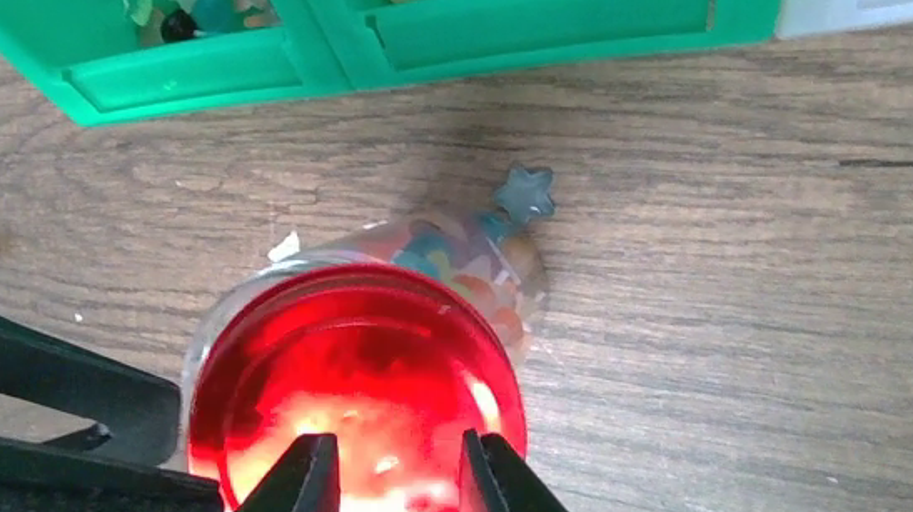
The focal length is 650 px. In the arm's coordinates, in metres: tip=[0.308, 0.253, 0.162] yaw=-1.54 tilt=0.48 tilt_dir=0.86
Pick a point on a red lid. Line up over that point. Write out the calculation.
Red lid: at (369, 354)
Going straight down, the gripper lands at: (438, 422)
Offset right in the picture ≈ -0.013 m
Offset up in the picture ≈ 0.011 m
Picture right, in the arm's axes = (cos(yaw), sin(yaw)) = (cos(-1.54), sin(-1.54)) = (0.031, -1.000)
Picture up, in the arm's axes = (-sin(yaw), cos(yaw)) = (1.000, 0.031)
Move = offset right * picture right + offset up * picture up = -0.013 * (0.031, -1.000) + 0.011 * (1.000, 0.031) = (0.011, 0.013) m
New position = tip + move = (0.308, 0.253) + (0.011, 0.013) = (0.319, 0.266) m
Distance to move = sqrt(0.011^2 + 0.013^2) = 0.017 m
Lined up before moving (within 0.02 m)? 0.017 < 0.02, so yes
